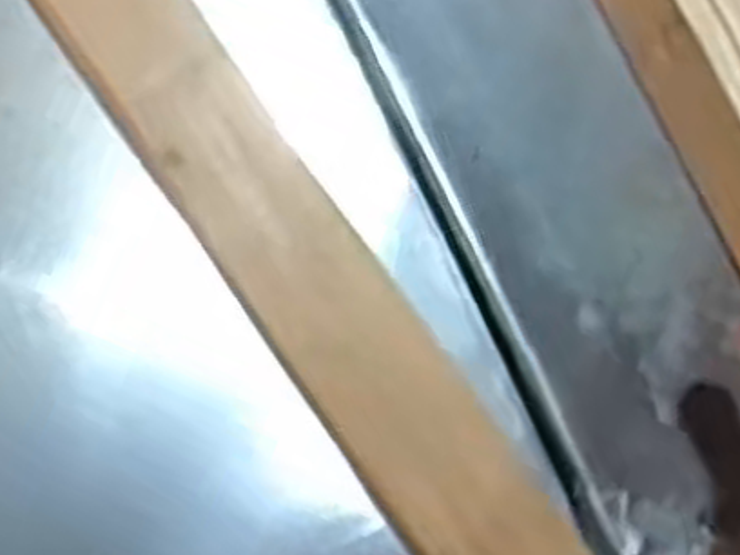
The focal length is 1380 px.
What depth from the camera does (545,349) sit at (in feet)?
2.149

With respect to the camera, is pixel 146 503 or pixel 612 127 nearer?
pixel 146 503

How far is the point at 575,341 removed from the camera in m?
0.656

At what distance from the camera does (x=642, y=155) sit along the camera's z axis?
0.663m

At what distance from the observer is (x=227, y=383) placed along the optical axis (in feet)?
1.994

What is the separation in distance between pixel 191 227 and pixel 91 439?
103 mm

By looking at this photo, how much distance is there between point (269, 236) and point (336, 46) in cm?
10.4

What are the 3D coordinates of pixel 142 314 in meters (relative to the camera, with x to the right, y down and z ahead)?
(-0.101, 0.017, 0.610)

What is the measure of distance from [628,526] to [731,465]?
0.686 m

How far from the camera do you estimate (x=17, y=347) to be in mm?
607

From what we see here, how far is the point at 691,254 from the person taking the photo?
658mm

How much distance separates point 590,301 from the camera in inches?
25.94

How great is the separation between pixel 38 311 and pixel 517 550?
23.0 cm

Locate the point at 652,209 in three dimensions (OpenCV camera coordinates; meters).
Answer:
(0.128, -0.033, 0.662)

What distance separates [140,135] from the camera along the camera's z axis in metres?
0.613

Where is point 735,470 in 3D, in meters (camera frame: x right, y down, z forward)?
(0.313, 0.164, 1.294)

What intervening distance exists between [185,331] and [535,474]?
0.165 metres

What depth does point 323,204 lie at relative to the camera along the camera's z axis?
60.9 cm

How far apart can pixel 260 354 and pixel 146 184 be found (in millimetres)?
91
